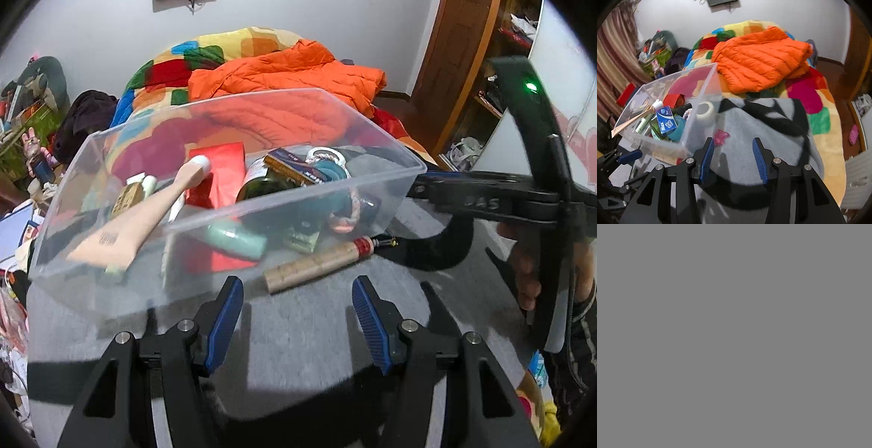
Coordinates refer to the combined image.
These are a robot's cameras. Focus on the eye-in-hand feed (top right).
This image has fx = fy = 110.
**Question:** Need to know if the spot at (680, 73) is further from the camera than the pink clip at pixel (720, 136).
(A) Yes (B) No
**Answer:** (A) Yes

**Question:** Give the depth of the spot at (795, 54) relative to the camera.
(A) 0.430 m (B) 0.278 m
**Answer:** (B) 0.278 m

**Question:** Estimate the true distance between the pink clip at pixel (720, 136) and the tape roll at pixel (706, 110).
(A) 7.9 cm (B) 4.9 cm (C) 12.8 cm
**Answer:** (B) 4.9 cm

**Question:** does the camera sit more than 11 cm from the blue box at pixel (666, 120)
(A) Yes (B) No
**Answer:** (A) Yes

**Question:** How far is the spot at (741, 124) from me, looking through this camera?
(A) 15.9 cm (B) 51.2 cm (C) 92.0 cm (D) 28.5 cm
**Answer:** (A) 15.9 cm

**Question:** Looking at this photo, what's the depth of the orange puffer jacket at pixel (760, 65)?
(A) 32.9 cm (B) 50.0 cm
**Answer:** (A) 32.9 cm

